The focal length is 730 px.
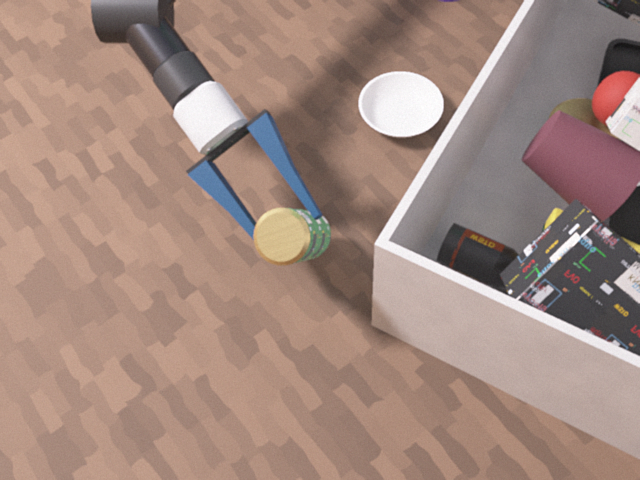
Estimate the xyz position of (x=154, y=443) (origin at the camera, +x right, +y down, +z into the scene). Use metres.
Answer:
(-0.163, 0.200, 0.721)

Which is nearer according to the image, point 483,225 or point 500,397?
point 500,397

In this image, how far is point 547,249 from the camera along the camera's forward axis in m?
0.651

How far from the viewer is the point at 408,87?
924mm

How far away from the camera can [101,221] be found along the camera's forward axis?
0.857 metres

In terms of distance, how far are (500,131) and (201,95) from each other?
1.244ft

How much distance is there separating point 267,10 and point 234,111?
35.7 cm

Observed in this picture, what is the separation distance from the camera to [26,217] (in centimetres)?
86.5

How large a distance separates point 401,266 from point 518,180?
0.289 m

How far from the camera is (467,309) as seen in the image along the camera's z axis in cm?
63.5

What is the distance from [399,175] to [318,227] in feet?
0.630

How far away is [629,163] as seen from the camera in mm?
707

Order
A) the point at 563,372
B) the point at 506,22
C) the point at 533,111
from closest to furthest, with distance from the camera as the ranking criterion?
the point at 563,372
the point at 533,111
the point at 506,22

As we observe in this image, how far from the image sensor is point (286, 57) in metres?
0.977

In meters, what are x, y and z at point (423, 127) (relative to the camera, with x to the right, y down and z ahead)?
(0.126, -0.137, 0.892)

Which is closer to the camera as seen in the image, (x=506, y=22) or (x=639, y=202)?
(x=639, y=202)

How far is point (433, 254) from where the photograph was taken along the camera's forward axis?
81.1 cm
